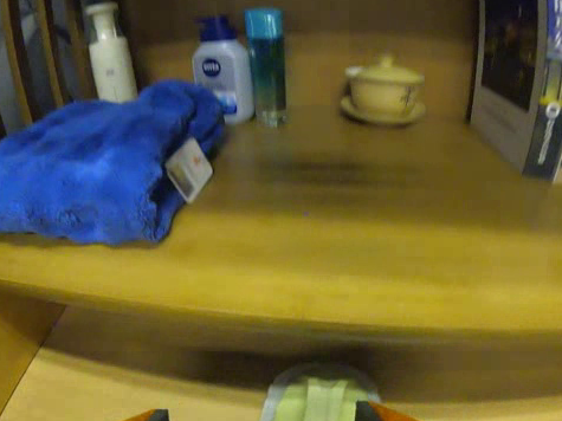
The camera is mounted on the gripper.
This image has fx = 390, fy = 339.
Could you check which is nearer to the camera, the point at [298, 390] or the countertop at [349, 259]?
The countertop at [349, 259] is closer to the camera.
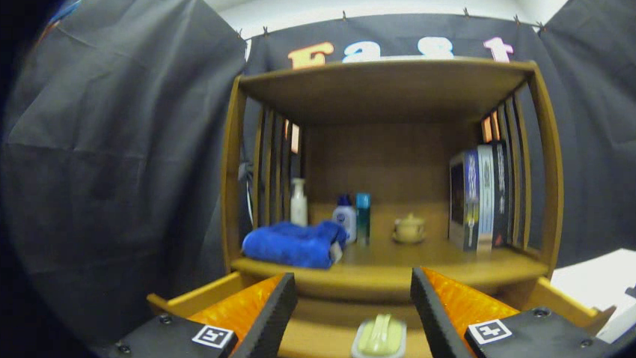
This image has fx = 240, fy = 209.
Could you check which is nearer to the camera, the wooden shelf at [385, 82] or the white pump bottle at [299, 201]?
The wooden shelf is closer to the camera.
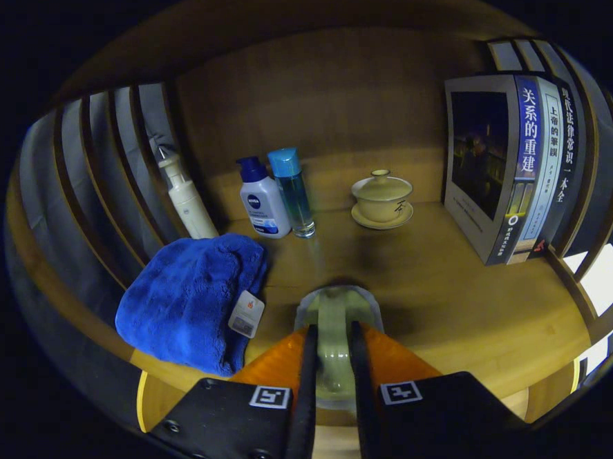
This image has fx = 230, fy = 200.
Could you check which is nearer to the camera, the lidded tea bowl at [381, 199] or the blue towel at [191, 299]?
The blue towel is closer to the camera.
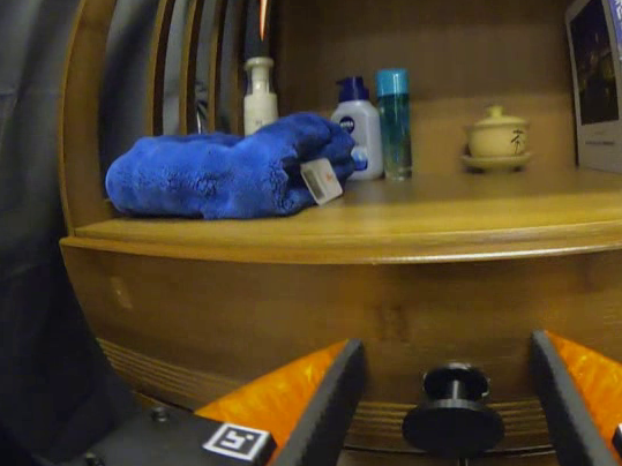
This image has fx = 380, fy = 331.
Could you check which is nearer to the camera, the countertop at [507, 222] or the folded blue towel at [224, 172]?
The countertop is closer to the camera.
